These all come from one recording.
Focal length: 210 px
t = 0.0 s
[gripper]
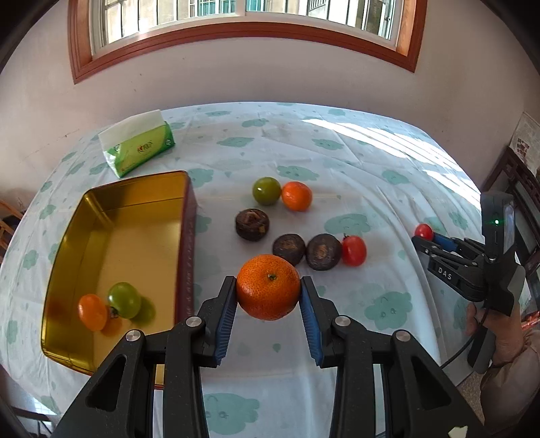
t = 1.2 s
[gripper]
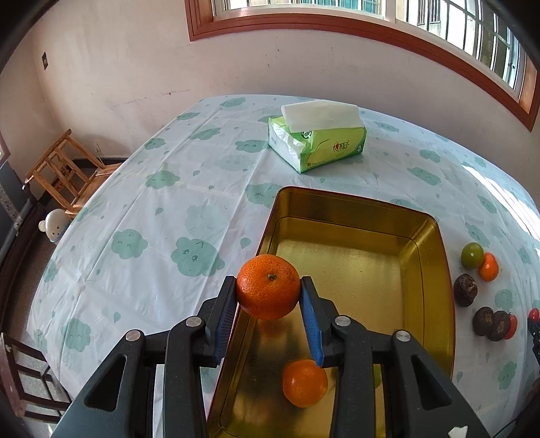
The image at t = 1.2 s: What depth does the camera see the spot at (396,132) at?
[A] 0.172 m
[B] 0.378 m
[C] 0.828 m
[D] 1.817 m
[B]
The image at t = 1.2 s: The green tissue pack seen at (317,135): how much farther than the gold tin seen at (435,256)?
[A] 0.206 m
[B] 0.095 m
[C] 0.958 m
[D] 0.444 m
[B]
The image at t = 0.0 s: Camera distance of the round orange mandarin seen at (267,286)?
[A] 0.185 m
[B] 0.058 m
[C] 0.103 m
[C]
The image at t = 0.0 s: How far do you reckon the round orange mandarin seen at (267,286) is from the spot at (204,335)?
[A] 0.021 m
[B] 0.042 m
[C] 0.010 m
[B]
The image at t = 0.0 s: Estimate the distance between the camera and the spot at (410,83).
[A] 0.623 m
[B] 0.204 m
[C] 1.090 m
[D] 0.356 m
[A]
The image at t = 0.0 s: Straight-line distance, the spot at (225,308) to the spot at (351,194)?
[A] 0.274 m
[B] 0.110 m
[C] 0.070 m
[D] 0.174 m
[A]
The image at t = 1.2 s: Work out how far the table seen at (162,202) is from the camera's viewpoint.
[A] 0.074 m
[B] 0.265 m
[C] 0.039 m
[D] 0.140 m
[B]
